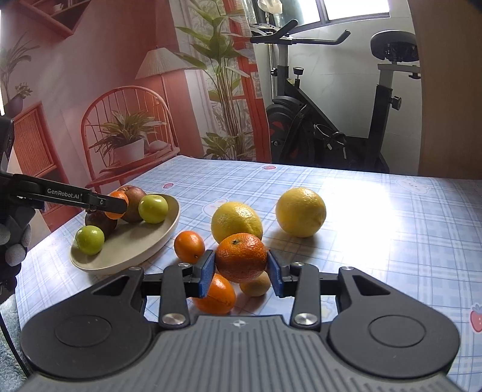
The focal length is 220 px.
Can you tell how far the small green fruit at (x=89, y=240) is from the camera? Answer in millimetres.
approx. 281 mm
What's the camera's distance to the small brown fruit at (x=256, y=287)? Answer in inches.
approx. 7.6 in
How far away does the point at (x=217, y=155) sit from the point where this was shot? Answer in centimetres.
approx. 111.0 cm
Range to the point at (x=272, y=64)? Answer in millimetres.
approx. 1382 mm
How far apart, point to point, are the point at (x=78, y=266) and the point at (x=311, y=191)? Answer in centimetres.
approx. 30.9 cm
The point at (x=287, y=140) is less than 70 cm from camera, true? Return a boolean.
false
